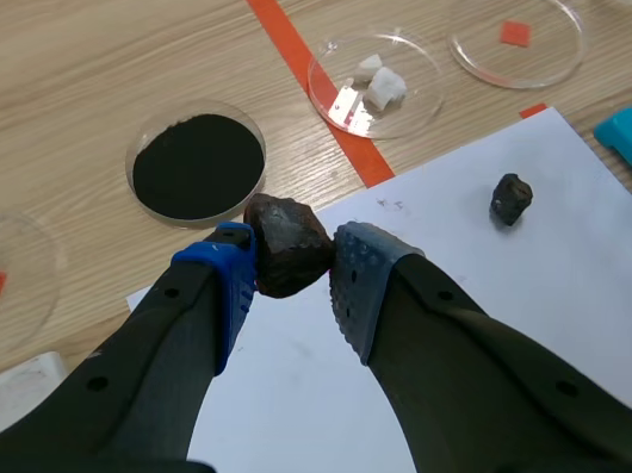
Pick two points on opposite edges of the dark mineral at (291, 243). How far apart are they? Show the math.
True size ≈ 3.0 cm
Endpoints: (282, 198), (301, 290)
Apparent size = √((301 − 282)² + (290 − 198)²) = 94 px
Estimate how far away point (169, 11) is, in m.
0.358
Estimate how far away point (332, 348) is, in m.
0.253
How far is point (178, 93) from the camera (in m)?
0.326
